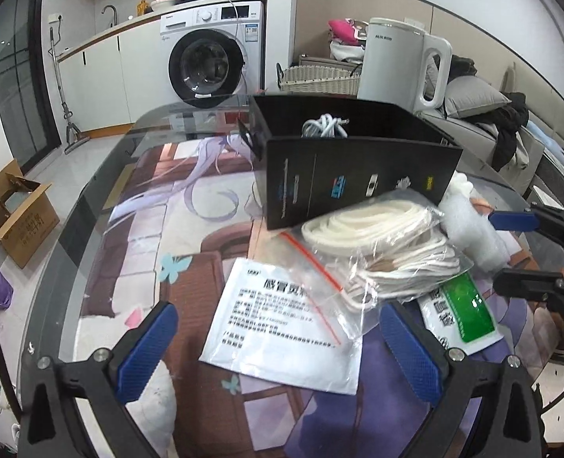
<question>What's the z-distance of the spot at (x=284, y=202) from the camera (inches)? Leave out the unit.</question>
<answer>6.5</answer>
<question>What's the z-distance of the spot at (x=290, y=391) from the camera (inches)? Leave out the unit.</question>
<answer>4.0</answer>
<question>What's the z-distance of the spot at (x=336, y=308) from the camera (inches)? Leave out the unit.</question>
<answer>5.2</answer>
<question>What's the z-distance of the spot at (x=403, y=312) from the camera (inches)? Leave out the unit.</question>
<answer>3.7</answer>
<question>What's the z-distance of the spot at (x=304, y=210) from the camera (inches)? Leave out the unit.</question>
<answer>6.9</answer>
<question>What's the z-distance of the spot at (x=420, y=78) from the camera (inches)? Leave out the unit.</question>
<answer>14.4</answer>
